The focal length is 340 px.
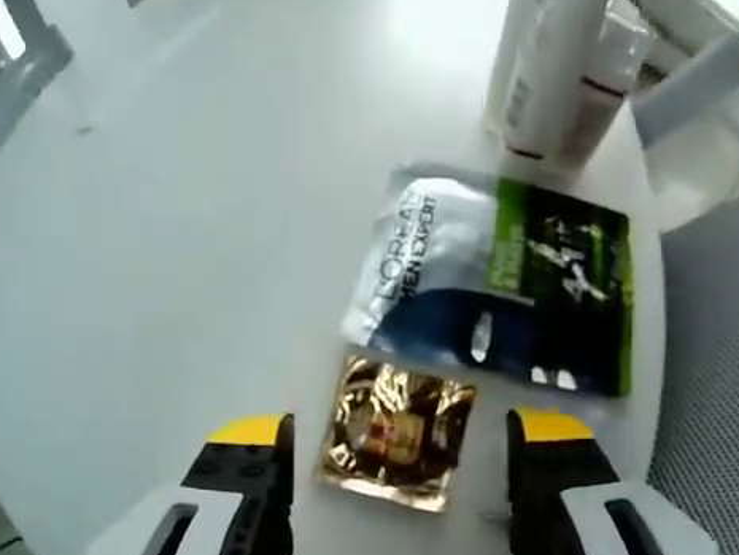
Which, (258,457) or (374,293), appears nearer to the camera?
(258,457)

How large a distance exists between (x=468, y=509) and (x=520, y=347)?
3.30 inches

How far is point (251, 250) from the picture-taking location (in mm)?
185

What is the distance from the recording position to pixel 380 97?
0.228 meters

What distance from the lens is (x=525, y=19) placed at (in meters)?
0.116

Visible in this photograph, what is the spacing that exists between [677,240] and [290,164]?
28.1 cm

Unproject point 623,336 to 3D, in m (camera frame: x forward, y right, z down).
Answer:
(0.147, 0.141, 0.034)

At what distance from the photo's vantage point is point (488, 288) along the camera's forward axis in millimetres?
163

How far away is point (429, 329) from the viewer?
6.26 inches

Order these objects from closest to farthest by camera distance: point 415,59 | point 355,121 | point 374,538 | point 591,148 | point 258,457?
point 258,457, point 374,538, point 591,148, point 355,121, point 415,59

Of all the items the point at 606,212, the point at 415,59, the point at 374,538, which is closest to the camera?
the point at 374,538

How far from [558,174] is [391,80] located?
0.148 meters

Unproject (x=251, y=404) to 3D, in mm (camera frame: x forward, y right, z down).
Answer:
(152, -59, 63)

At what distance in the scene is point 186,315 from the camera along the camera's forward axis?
0.173 meters

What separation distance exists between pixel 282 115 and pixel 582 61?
206 millimetres

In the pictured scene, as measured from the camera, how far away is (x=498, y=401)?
0.144 meters

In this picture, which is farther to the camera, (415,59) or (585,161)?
(415,59)

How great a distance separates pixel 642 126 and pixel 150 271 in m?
0.425

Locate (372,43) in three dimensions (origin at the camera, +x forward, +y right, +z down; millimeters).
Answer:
(264, 0, -221)

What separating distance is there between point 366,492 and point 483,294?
4.40 inches

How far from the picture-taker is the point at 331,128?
0.716 feet

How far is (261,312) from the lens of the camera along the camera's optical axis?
171mm

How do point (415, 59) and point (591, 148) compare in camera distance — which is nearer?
point (591, 148)
